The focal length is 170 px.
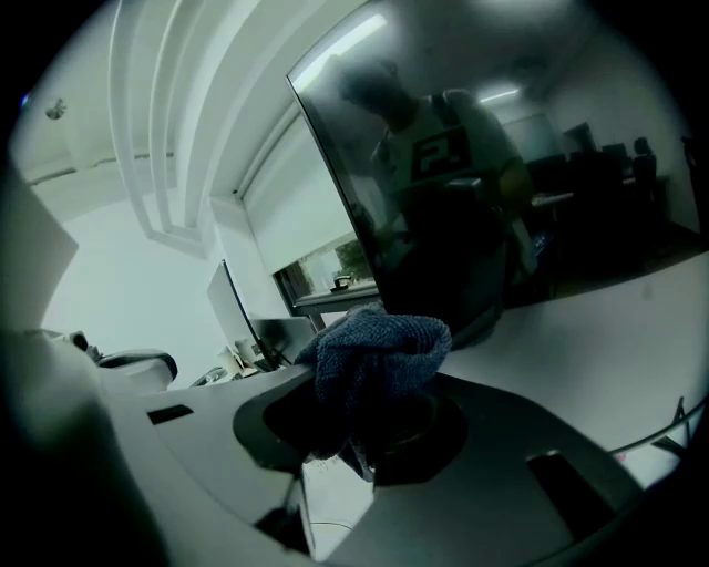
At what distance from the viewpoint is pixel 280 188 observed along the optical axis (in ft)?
2.34

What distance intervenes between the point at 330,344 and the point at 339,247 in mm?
750

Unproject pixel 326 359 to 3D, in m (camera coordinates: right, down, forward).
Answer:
(-0.013, 0.038, 0.075)

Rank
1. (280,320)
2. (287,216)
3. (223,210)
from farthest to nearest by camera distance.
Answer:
1. (223,210)
2. (287,216)
3. (280,320)

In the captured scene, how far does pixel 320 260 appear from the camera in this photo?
89.8 centimetres

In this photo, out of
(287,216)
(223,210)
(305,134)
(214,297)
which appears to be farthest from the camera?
(223,210)

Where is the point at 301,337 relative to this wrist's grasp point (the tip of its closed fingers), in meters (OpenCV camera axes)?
(-0.132, 0.098, 0.317)

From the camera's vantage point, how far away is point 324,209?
2.005 ft

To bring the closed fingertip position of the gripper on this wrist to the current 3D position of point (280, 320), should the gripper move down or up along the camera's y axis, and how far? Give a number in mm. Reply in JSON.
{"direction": "down", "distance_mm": 64}

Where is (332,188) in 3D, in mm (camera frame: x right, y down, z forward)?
(-77, -330, 557)

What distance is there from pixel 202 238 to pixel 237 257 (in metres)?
0.80

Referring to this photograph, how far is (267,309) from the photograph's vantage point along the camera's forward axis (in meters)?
1.01

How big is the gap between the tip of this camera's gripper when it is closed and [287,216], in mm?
796

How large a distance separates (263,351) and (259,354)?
0.160 ft

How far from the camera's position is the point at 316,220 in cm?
65.1

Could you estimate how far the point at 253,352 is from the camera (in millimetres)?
478

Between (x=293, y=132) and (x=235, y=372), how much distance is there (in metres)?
1.20

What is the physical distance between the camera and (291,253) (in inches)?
31.97

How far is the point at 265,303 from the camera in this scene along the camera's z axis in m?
1.00

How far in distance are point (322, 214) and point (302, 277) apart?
527mm

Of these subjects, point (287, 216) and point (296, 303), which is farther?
point (296, 303)

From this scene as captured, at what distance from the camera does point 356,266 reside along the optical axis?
0.78 m

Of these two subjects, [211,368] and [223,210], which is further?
[211,368]

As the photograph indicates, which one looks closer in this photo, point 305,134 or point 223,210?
point 305,134

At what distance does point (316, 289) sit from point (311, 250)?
1.164ft

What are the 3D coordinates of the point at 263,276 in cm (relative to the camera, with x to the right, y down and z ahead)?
(-59.4, -2.8, 101.6)
